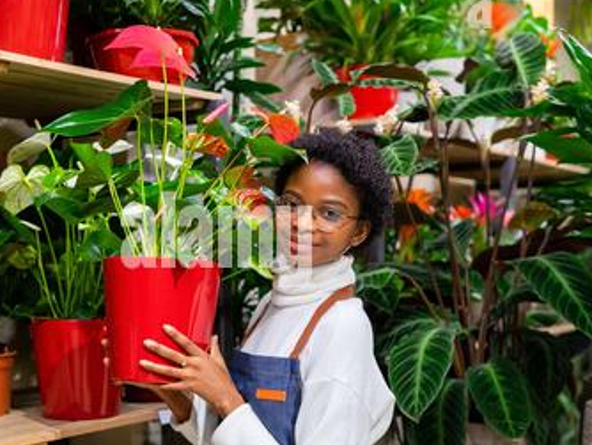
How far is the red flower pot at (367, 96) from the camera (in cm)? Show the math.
Endpoints: (336, 69), (395, 105)
True span: about 17.2 cm
Apparent span = sqrt((395 - 336)^2 + (105 - 69)^2) = 69 px
Focal length: about 860 px
Depth = focal length * true span / apparent span = 860 * 17.2 / 69 = 214.4 cm
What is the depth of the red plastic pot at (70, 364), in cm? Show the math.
Endpoints: (75, 318), (75, 420)
True span: about 17.4 cm
Apparent span = 420 - 318 = 102 px
Depth = focal length * true span / apparent span = 860 * 17.4 / 102 = 146.7 cm
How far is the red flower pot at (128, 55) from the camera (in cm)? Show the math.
Endpoints: (88, 43), (193, 59)
True span: about 20.1 cm
Apparent span = sqrt((193 - 88)^2 + (59 - 43)^2) = 106 px
Depth = focal length * true span / apparent span = 860 * 20.1 / 106 = 163.1 cm
